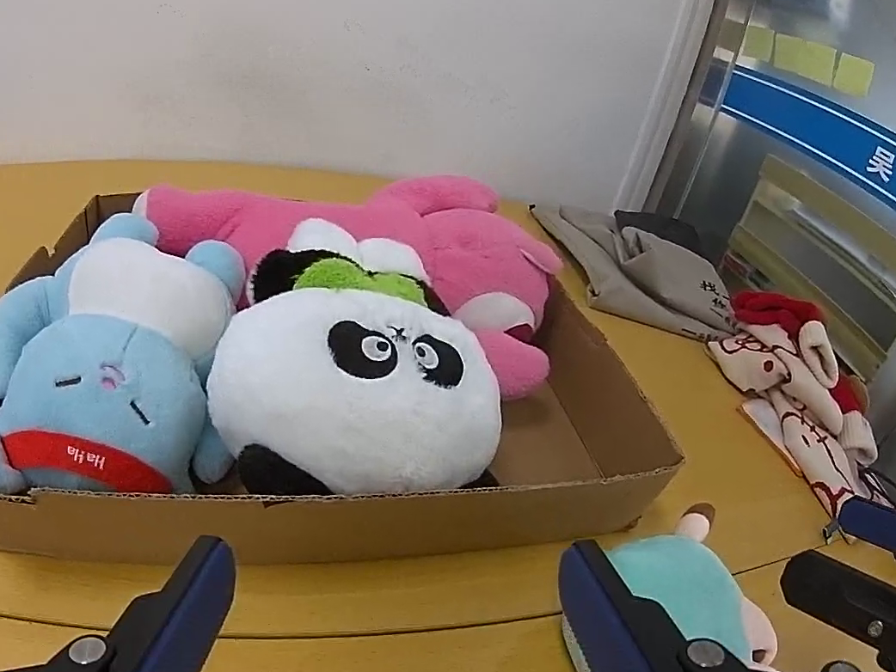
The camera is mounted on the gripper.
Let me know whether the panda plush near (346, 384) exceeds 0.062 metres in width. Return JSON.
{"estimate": true}
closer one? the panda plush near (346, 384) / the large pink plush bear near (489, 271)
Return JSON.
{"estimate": "panda plush"}
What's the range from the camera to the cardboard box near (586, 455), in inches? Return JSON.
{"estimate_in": 16.3}
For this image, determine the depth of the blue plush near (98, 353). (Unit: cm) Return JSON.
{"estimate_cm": 23.5}
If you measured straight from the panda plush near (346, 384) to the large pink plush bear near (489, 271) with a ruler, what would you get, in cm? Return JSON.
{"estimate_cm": 20.9}
